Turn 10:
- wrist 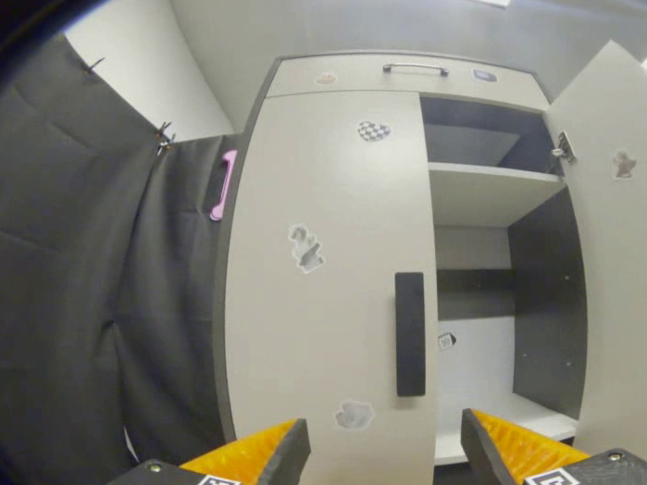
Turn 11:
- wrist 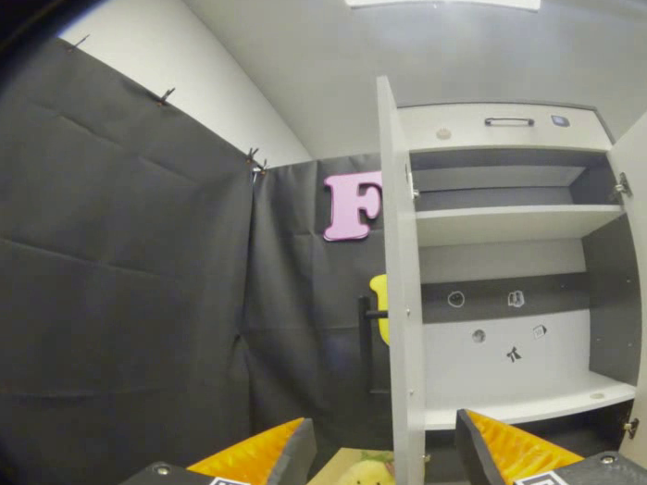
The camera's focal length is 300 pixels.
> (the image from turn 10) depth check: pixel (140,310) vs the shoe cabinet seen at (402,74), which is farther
pixel (140,310)
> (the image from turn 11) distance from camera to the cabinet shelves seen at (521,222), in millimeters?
546
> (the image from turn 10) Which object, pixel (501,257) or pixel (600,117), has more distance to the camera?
pixel (501,257)
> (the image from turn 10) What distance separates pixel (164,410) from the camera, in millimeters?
761
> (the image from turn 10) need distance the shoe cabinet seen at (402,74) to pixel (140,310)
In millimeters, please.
1052
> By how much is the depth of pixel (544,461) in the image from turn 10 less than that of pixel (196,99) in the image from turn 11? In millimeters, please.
1329
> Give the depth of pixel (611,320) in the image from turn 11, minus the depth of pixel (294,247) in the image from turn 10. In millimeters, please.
81
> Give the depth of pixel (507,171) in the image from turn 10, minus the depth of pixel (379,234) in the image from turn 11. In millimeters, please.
-690
